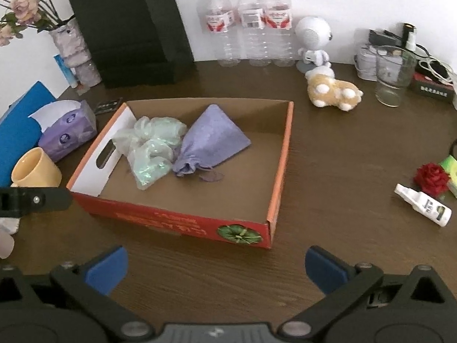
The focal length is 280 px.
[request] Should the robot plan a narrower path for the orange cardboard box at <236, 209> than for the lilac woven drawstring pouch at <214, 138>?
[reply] No.
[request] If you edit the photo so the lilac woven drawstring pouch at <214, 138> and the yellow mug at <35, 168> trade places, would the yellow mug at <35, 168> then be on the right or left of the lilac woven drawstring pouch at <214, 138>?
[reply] Right.
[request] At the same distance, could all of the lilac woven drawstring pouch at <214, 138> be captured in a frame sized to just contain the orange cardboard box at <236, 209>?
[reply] Yes.
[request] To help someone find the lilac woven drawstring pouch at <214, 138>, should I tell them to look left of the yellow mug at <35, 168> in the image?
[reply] No.
